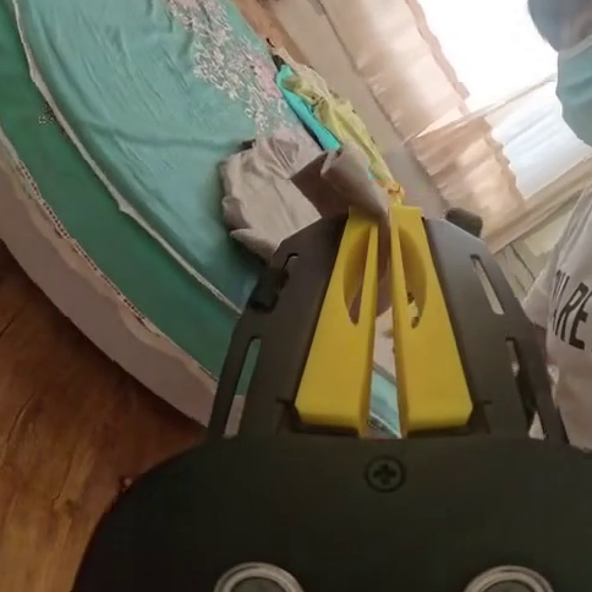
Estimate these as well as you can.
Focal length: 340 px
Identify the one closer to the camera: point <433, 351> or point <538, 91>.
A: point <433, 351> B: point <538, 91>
A: point <433, 351>
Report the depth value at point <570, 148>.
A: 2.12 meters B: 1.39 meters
A: 2.12 meters
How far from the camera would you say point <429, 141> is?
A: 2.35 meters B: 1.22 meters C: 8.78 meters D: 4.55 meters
A: 2.35 meters
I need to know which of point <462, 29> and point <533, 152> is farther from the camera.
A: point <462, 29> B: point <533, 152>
B: point <533, 152>
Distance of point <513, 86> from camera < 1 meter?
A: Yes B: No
B: No
